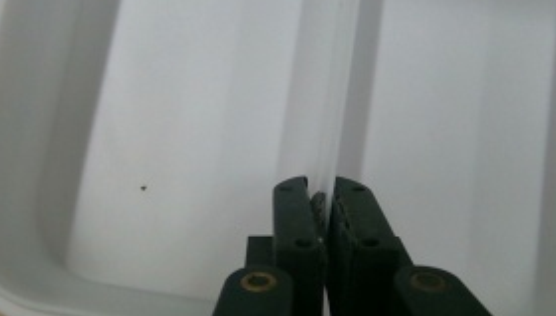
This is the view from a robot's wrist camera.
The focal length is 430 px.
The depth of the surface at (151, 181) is 0.208 m.
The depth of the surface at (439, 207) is 0.208 m.
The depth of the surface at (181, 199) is 0.206 m.
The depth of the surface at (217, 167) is 0.209 m.
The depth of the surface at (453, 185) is 0.210 m.
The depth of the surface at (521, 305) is 0.200 m.
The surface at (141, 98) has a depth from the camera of 0.215 m.
